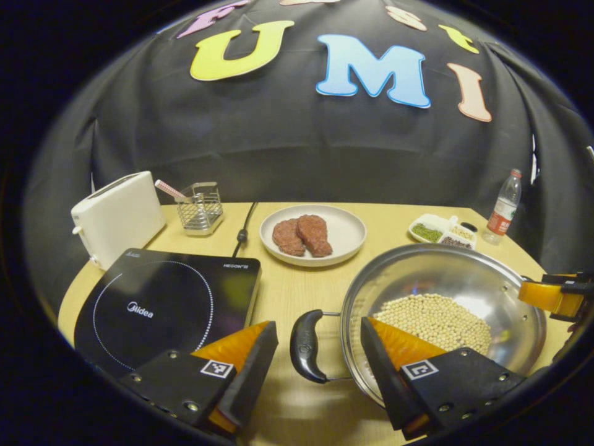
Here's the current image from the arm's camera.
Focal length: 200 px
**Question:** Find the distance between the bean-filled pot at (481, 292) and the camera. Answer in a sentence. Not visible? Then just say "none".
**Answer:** The distance from the camera to the bean-filled pot at (481, 292) is 17.9 centimeters.

